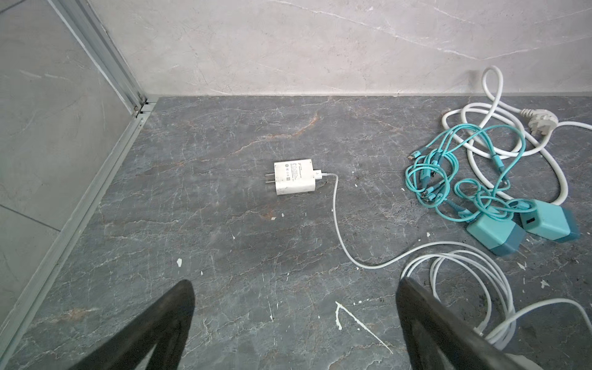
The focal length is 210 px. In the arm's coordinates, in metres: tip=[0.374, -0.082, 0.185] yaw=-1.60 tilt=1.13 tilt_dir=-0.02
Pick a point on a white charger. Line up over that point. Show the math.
White charger: pixel (294, 175)
Going straight down, the gripper lands at: (295, 327)
Error right in the picture ~ 0.001 m
Error up in the picture ~ 0.171 m
Picture right, in the arm's axes = (cos(yaw), sin(yaw)) = (cos(-1.60), sin(-1.60)) = (-0.029, -1.000)
Picture up, in the arm's axes = (-sin(yaw), cos(yaw)) = (1.000, -0.029)
Move = error right * picture right + error up * picture up = 0.001 * (-0.029, -1.000) + 0.171 * (1.000, -0.029) = (0.171, -0.006) m
Goal = tip + move = (0.374, -0.082) + (0.171, -0.006) = (0.545, -0.088) m
Distance to move = sqrt(0.171**2 + (-0.006)**2) = 0.171 m
Lined up before the move (within 0.02 m)? 0.171 >= 0.02, so no
